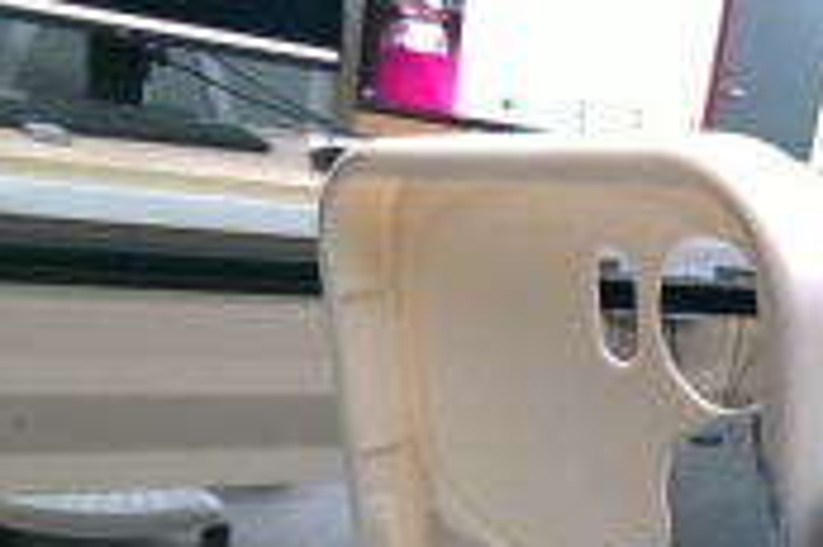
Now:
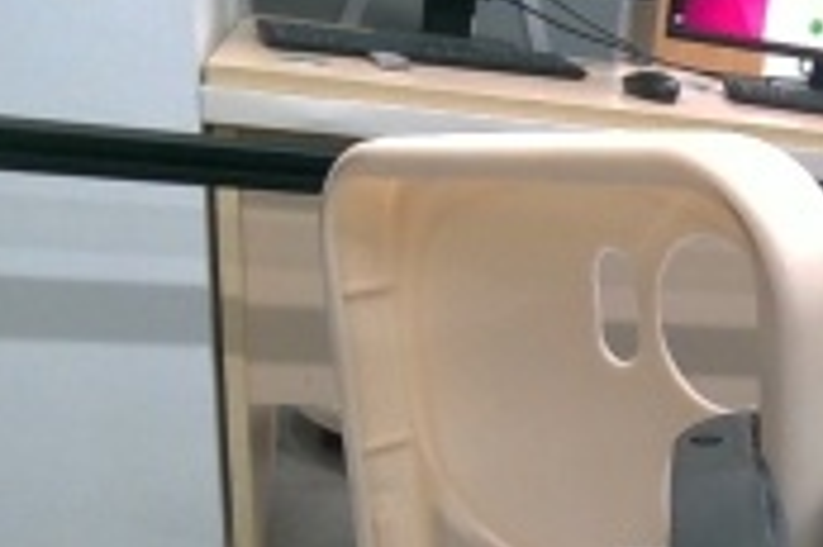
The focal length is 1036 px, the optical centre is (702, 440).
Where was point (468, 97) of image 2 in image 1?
[138, 172]
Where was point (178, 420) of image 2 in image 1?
out of view
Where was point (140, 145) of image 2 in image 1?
out of view
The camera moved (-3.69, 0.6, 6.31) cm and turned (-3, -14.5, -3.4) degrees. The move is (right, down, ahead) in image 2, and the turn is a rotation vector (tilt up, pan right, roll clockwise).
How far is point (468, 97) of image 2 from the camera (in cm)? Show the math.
Same point in image 1: (138, 172)
Lens distortion: small
With the camera's turn undone = (138, 172) rotated by (3, 14.5, 3.4) degrees = (453, 118)
Parallax in y = 118 - 97 = 21 px
Pixels from centre = 118 - 440 = -322 px
Depth = (focal length × move down - pixels from centre × move ahead) / parallax = (1036 × 0.6 - (-322) × 6.31) / 21 = (621.6 - (-2031.82)) / 21 = 2653.42 / 21 = 126.4 cm
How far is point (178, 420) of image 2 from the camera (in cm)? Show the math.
Same point in image 1: out of view, so can't triangulate
Depth ≈ 128.9 cm
